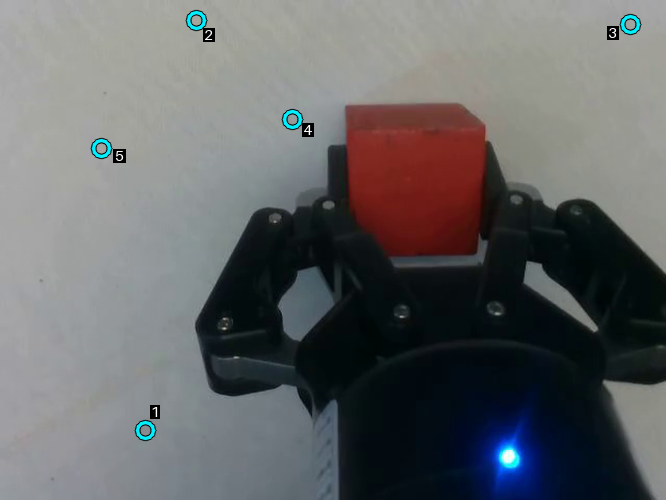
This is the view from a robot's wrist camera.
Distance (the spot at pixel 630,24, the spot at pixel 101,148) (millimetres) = 235
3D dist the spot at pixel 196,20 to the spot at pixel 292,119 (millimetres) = 56
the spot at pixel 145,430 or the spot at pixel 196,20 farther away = spot at pixel 145,430
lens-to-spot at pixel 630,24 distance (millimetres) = 267
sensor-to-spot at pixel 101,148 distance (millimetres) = 287
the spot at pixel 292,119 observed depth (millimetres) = 282
